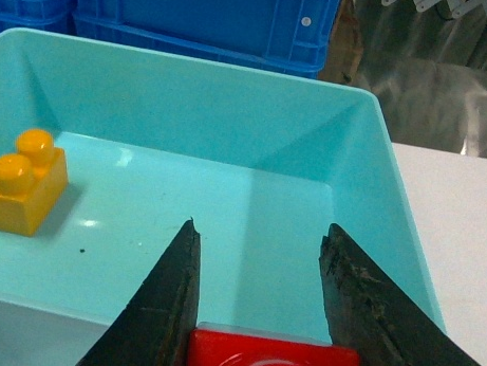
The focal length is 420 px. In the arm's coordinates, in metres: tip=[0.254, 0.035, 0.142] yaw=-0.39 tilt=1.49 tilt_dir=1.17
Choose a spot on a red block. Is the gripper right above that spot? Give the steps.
Red block: at (269, 362)
Where the gripper would land: below the picture
Error right in the picture ≈ 0.000 m
Error up in the picture ≈ -0.032 m (as if seen from straight overhead; perspective puts the point's pixel above the landing spot)
Picture right, in the arm's axes = (cos(yaw), sin(yaw)) = (cos(-0.39), sin(-0.39)) = (0.925, -0.380)
Picture up, in the arm's axes = (-sin(yaw), cos(yaw)) = (0.380, 0.925)
Move = error right * picture right + error up * picture up = 0.000 * (0.925, -0.380) + (-0.032) * (0.380, 0.925) = (-0.012, -0.030) m
New position = tip + move = (0.254, 0.035) + (-0.012, -0.030) = (0.242, 0.005) m
Distance to move = sqrt((-0.012)^2 + (-0.030)^2) = 0.032 m
Lined up (within 0.02 m)? 0.032 >= 0.02, so no
